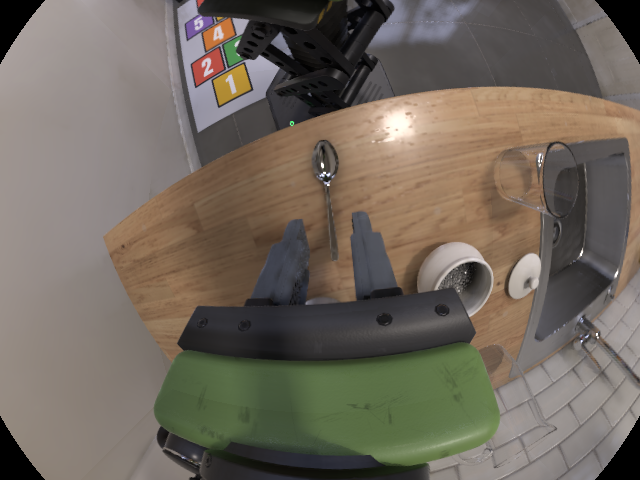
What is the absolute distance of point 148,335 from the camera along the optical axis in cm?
58.0

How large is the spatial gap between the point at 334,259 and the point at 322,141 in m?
0.14

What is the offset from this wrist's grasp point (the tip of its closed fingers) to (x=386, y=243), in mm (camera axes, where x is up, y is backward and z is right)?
(-9, -98, 72)

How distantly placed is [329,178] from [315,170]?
1.7 centimetres

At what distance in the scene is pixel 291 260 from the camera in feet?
0.36

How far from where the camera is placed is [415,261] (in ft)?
0.83

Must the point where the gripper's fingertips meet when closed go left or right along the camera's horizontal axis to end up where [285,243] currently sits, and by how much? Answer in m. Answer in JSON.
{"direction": "left", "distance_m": 0.026}

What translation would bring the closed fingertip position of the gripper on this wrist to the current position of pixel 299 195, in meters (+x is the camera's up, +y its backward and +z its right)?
(0.046, -0.092, -0.030)

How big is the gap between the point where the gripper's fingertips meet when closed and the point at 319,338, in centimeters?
10.2

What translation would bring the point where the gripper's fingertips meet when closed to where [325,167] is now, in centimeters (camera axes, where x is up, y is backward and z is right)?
(7.4, -7.7, -0.1)

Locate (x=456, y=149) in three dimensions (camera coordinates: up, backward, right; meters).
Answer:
(0.106, -0.208, 0.160)

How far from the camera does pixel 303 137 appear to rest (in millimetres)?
225

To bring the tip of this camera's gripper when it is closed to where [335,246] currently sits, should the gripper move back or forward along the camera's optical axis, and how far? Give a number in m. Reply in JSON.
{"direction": "forward", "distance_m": 0.103}

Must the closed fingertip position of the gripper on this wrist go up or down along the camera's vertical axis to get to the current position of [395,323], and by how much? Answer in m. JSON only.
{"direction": "down", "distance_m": 0.028}

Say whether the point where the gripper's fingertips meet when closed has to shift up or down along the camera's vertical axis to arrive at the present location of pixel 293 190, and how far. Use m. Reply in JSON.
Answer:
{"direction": "up", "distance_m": 0.051}

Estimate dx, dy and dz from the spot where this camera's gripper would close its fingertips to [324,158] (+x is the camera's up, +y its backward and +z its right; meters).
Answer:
(0.084, -0.075, -0.002)

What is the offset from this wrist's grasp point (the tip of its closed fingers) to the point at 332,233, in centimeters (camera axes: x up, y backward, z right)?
(0.2, -9.6, 0.7)

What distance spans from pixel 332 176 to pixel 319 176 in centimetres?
1.4

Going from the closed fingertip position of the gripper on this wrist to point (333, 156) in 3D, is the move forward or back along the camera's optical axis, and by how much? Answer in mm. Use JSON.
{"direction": "forward", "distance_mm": 70}

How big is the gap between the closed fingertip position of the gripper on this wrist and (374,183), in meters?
0.11
